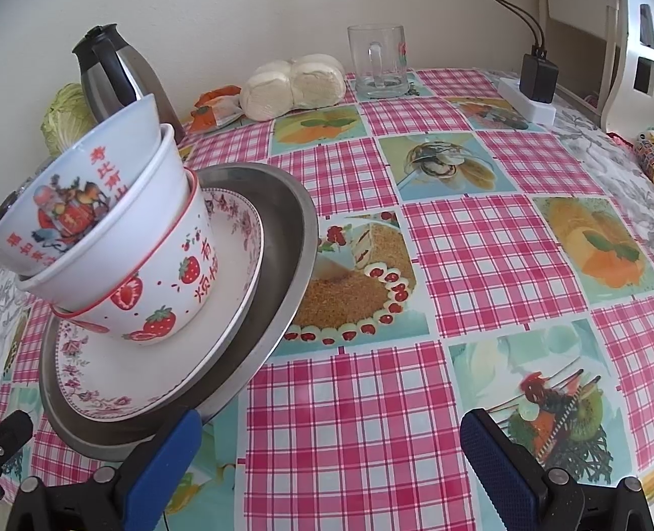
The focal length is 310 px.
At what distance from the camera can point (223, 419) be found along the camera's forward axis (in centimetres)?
16.5

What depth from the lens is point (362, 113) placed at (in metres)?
0.372

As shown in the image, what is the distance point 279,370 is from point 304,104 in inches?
14.76

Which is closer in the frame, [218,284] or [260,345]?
[260,345]

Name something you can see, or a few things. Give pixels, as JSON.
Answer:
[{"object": "glass mug", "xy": [379, 60]}]

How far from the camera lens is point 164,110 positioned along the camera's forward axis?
42.2 cm

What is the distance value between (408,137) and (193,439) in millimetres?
340

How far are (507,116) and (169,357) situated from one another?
465 millimetres

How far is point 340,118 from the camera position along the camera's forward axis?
371 mm

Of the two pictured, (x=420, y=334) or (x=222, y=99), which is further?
(x=222, y=99)

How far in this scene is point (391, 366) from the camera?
6.71 inches

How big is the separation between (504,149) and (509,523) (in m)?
0.348

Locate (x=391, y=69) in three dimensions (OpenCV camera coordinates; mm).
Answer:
(90, -287, 377)

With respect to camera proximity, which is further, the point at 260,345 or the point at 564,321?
the point at 564,321

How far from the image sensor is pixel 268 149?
35.7 cm

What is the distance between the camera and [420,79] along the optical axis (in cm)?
45.6

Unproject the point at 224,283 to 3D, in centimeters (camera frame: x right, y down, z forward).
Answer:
(-6.4, 1.0, 18.7)

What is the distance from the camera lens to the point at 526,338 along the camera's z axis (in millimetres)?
163
